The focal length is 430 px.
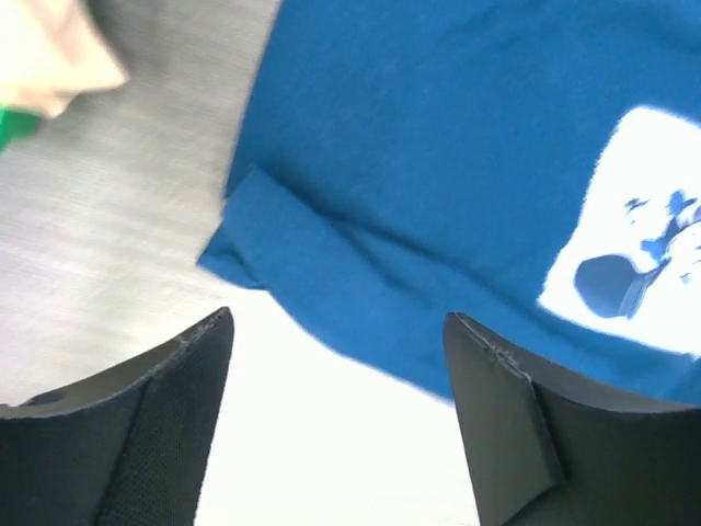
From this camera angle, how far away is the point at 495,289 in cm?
34.2

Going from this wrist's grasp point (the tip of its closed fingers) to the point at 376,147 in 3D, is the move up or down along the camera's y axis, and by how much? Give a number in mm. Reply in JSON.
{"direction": "up", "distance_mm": 101}

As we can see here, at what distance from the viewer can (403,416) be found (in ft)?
1.16

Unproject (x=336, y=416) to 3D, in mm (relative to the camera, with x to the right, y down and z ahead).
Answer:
(-12, 121, 344)

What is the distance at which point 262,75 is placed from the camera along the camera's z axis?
0.28m

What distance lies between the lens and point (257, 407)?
331 millimetres

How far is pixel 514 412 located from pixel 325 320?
239 mm

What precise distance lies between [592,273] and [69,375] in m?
0.41

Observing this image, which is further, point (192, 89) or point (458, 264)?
point (458, 264)

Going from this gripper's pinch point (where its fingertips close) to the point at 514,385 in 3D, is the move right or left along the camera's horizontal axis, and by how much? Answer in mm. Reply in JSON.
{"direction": "right", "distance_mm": 38}

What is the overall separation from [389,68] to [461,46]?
0.177ft

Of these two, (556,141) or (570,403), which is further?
(556,141)

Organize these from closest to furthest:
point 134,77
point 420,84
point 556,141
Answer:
point 134,77 → point 420,84 → point 556,141

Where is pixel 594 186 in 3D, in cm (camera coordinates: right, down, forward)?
(19.2, -6.2, 33.7)

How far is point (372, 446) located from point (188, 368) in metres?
0.29

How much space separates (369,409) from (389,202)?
0.546ft

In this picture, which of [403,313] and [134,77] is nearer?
[134,77]

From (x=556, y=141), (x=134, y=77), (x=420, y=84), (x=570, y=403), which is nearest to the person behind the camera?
(x=570, y=403)

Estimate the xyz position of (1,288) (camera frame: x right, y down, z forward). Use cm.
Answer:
(-23.1, 1.5, 28.1)

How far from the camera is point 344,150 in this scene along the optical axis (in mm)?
299

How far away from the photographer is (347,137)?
0.30 metres

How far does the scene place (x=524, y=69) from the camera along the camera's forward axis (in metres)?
0.31

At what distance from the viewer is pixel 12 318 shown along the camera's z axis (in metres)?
0.29

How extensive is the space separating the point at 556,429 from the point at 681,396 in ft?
1.43

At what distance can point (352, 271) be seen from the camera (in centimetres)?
31.9

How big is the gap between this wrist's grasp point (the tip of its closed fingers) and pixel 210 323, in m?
0.04

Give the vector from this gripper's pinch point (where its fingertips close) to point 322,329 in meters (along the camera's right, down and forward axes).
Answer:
(-0.018, 0.030, 0.175)
